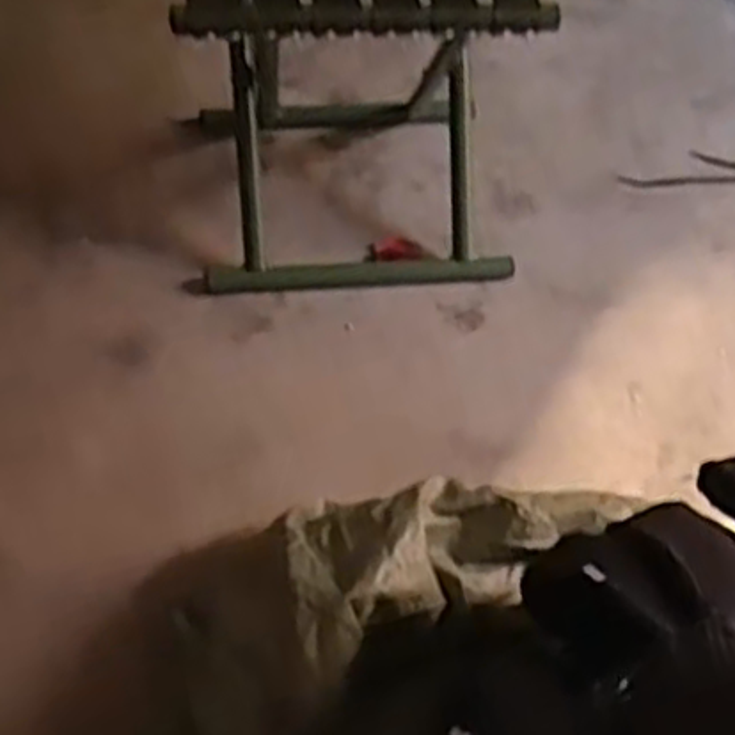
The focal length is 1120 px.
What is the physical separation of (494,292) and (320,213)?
0.20 m

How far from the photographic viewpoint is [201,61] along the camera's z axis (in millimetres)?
1304

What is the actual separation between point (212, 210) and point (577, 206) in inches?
15.22

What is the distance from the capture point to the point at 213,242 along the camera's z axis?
3.793 feet

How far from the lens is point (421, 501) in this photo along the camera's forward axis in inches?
30.95

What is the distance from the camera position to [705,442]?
3.301 ft

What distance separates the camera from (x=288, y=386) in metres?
1.04

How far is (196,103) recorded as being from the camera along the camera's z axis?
4.159 feet

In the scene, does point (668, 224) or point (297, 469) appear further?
point (668, 224)

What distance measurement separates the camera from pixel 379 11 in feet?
2.93

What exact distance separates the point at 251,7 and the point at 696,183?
596 millimetres

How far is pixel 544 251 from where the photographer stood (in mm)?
1166

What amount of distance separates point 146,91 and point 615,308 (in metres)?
0.56

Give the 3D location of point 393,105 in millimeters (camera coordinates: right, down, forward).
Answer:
(30, -291, 1285)

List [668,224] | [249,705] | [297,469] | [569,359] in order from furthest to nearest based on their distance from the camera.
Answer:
[668,224], [569,359], [297,469], [249,705]

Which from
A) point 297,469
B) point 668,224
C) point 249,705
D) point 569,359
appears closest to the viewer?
point 249,705

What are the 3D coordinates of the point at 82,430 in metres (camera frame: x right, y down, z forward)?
(-0.249, 0.056, 0.992)

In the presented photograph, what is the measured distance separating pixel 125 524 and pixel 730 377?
58.8 cm

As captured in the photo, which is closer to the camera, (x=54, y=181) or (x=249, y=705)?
(x=249, y=705)

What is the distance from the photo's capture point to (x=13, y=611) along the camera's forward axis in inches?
34.31

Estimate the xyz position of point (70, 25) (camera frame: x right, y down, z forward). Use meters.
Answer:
(-0.333, -0.381, 1.316)

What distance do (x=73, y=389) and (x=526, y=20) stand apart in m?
0.50

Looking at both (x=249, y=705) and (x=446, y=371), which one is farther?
(x=446, y=371)
